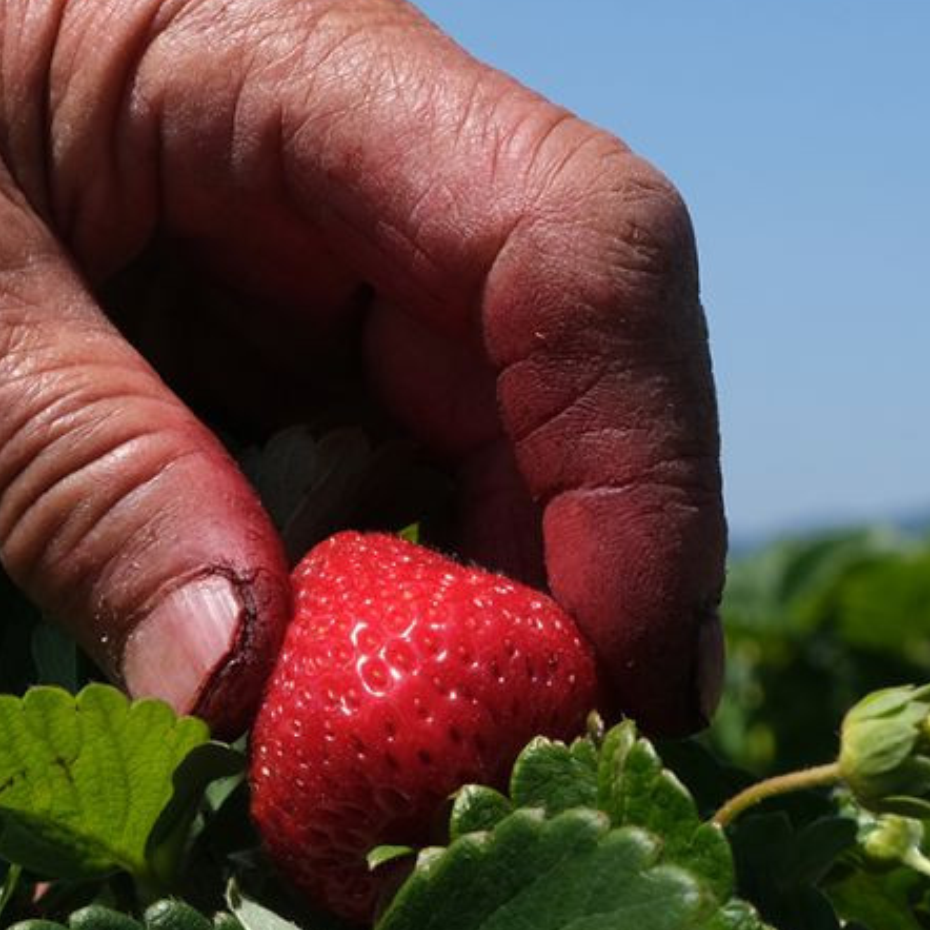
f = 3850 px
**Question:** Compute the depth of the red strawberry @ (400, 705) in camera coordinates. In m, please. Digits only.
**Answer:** 0.386

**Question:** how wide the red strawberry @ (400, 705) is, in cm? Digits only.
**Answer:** 3.7

